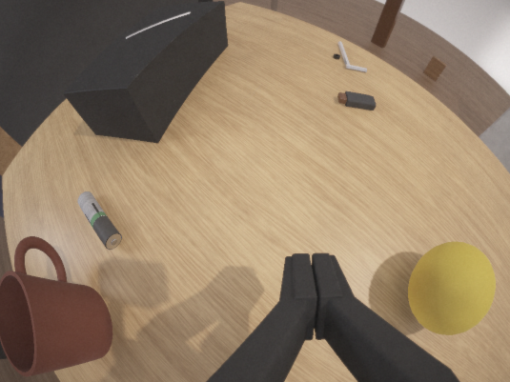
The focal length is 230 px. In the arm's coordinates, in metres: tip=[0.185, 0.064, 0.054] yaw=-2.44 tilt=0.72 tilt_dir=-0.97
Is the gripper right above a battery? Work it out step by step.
Battery: at (99, 221)
Going straight down, the gripper lands at: (293, 281)
Gap right in the picture: about -0.166 m
Gap up in the picture: about 0.036 m
Picture right, in the arm's axes = (cos(yaw), sin(yaw)) = (cos(-2.44), sin(-2.44)) = (-0.764, -0.645)
Picture up, in the arm's axes = (-sin(yaw), cos(yaw)) = (0.645, -0.764)
Move = gap right * picture right + gap up * picture up = -0.166 * (-0.764, -0.645) + 0.036 * (0.645, -0.764) = (0.150, 0.080) m
Target = tip + move = (0.185, 0.064) + (0.150, 0.080) = (0.335, 0.144) m
Distance to move = sqrt(0.150^2 + 0.080^2) = 0.170 m
Lined up (within 0.02 m)? 0.170 >= 0.02, so no
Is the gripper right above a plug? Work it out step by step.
Plug: at (357, 100)
Going straight down, the gripper lands at: (293, 281)
Gap right in the picture: about 0.074 m
Gap up in the picture: about 0.185 m
Picture right, in the arm's axes = (cos(yaw), sin(yaw)) = (cos(-2.44), sin(-2.44)) = (-0.764, -0.645)
Picture up, in the arm's axes = (-sin(yaw), cos(yaw)) = (0.645, -0.764)
Move = gap right * picture right + gap up * picture up = 0.074 * (-0.764, -0.645) + 0.185 * (0.645, -0.764) = (0.063, -0.189) m
Target = tip + move = (0.185, 0.064) + (0.063, -0.189) = (0.248, -0.125) m
Distance to move = sqrt(0.063^2 + (-0.189)^2) = 0.199 m
Lined up (within 0.02 m)? 0.199 >= 0.02, so no
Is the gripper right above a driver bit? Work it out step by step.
Driver bit: at (157, 25)
Going straight down, the gripper lands at: (293, 281)
Gap right in the picture: about -0.156 m
Gap up in the picture: about 0.248 m
Picture right, in the arm's axes = (cos(yaw), sin(yaw)) = (cos(-2.44), sin(-2.44)) = (-0.764, -0.645)
Picture up, in the arm's axes = (-sin(yaw), cos(yaw)) = (0.645, -0.764)
Move = gap right * picture right + gap up * picture up = -0.156 * (-0.764, -0.645) + 0.248 * (0.645, -0.764) = (0.279, -0.089) m
Target = tip + move = (0.185, 0.064) + (0.279, -0.089) = (0.464, -0.025) m
Distance to move = sqrt(0.279^2 + (-0.089)^2) = 0.293 m
Lined up (within 0.02 m)? 0.293 >= 0.02, so no
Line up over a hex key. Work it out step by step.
Hex key: at (346, 62)
Going straight down, the gripper lands at: (293, 281)
Gap right in the picture: about 0.080 m
Gap up in the picture: about 0.277 m
Picture right, in the arm's axes = (cos(yaw), sin(yaw)) = (cos(-2.44), sin(-2.44)) = (-0.764, -0.645)
Picture up, in the arm's axes = (-sin(yaw), cos(yaw)) = (0.645, -0.764)
Move = gap right * picture right + gap up * picture up = 0.080 * (-0.764, -0.645) + 0.277 * (0.645, -0.764) = (0.118, -0.263) m
Target = tip + move = (0.185, 0.064) + (0.118, -0.263) = (0.303, -0.199) m
Distance to move = sqrt(0.118^2 + (-0.263)^2) = 0.288 m
Lined up before moving (within 0.02 m)? 0.288 >= 0.02, so no
